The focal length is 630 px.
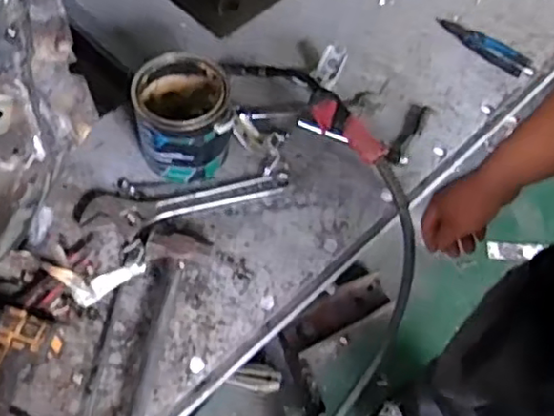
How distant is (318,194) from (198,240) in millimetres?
246

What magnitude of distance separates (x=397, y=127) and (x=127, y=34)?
0.590 metres

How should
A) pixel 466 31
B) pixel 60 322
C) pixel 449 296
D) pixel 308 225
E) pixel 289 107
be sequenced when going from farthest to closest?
1. pixel 449 296
2. pixel 466 31
3. pixel 289 107
4. pixel 308 225
5. pixel 60 322

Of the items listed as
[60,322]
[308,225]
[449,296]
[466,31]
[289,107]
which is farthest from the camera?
[449,296]

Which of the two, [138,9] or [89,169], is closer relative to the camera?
[89,169]

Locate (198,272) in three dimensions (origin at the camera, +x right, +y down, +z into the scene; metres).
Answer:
(-0.127, 0.104, 1.015)

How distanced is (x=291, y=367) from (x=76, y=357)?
0.659 meters

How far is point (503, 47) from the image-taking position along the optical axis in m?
1.360

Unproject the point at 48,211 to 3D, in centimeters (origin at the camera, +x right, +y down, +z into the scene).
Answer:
(-25.3, 0.4, 68.5)

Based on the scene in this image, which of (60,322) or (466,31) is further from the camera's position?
(466,31)

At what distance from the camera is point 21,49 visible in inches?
17.76

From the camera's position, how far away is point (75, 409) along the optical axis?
0.892m

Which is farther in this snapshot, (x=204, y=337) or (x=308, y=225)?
(x=308, y=225)

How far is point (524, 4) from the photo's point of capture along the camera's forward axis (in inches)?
57.55

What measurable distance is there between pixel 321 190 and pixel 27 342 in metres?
0.545

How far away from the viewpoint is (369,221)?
111.4 centimetres

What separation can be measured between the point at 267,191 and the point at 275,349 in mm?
528

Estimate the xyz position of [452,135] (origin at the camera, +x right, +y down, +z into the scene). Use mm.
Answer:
(336, -138, 1230)

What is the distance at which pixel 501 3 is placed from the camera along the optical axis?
4.750 feet

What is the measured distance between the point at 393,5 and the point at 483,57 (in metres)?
0.230

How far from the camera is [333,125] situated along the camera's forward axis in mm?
1140

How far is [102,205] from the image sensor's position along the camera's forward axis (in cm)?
104.7

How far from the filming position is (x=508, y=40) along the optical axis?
138.2 centimetres
